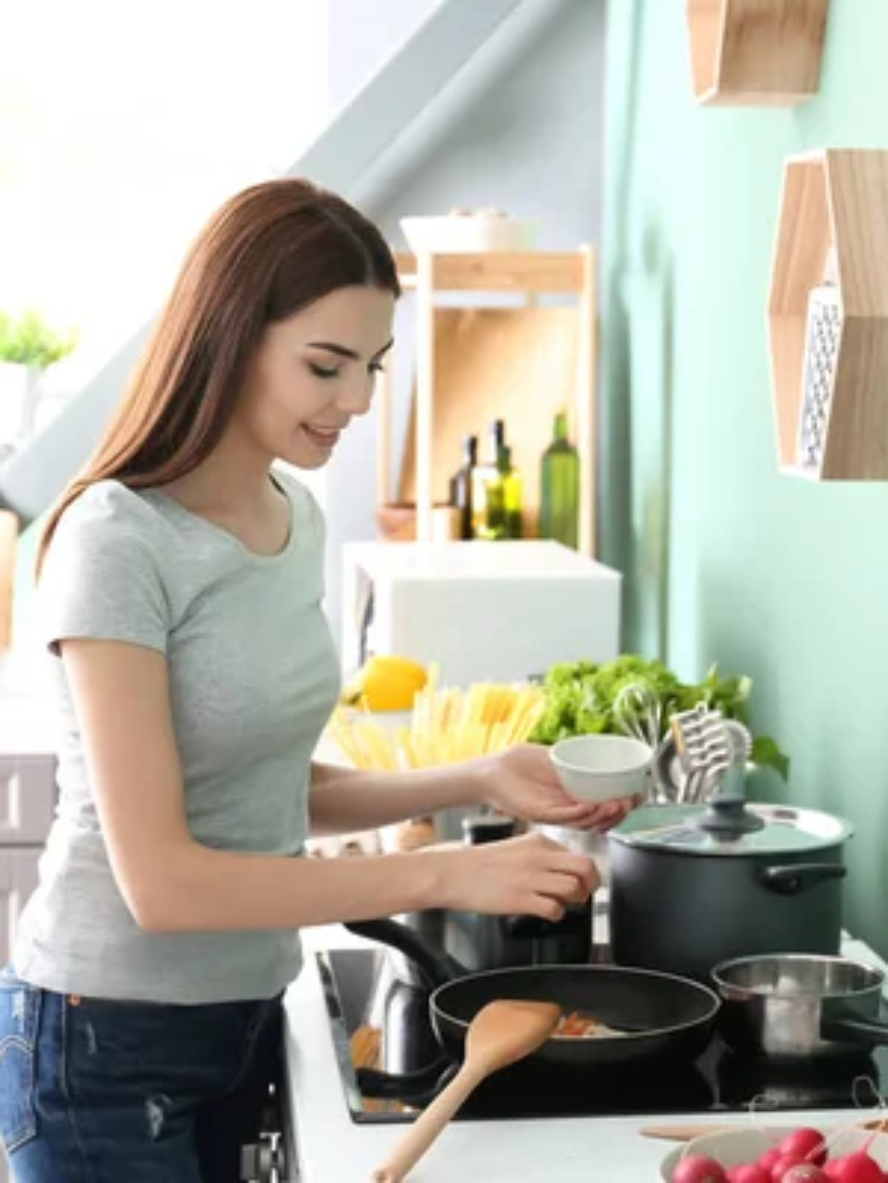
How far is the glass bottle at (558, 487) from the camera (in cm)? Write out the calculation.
Edges: (558, 411), (558, 542)
Physical size ≈ 23.9 cm
Size in pixels = 542 − 411 = 131 px
Focal length ≈ 2080 px
Depth = focal length × physical size / size in pixels = 2080 × 23.9 / 131 = 379.5 cm
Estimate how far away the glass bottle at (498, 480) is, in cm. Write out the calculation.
Edges: (498, 419), (498, 540)
Physical size ≈ 21.6 cm
Size in pixels = 540 − 419 = 121 px
Depth = focal length × physical size / size in pixels = 2080 × 21.6 / 121 = 371.3 cm
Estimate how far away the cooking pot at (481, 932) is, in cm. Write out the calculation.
Edges: (400, 918), (590, 918)
Physical size ≈ 16.9 cm
Size in pixels = 590 − 400 = 190 px
Depth = focal length × physical size / size in pixels = 2080 × 16.9 / 190 = 185.0 cm
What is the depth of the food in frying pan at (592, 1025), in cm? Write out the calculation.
Edges: (552, 1032), (628, 1032)
Physical size ≈ 6.0 cm
Size in pixels = 628 − 552 = 76 px
Depth = focal length × physical size / size in pixels = 2080 × 6.0 / 76 = 164.2 cm
